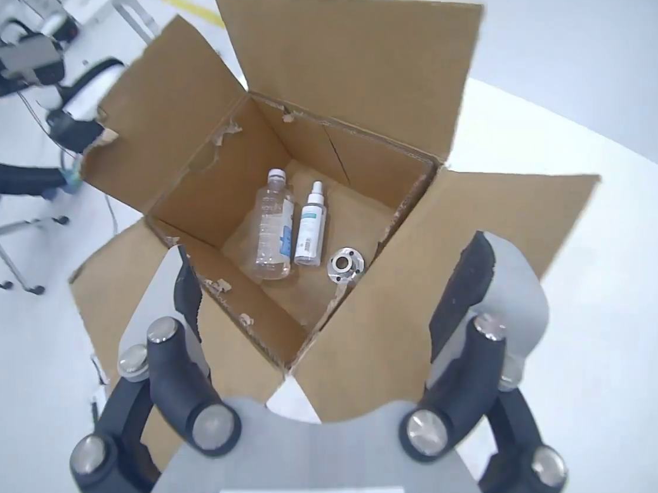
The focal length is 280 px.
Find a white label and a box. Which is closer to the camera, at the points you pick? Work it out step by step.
White label: pixel (312, 217), depth ≈ 42.5 cm
Box: pixel (351, 101), depth ≈ 28.4 cm
Comparison: 28.4 < 42.5
Closer: box
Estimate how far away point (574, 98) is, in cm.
100.5
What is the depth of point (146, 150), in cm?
35.0
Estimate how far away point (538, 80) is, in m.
1.077
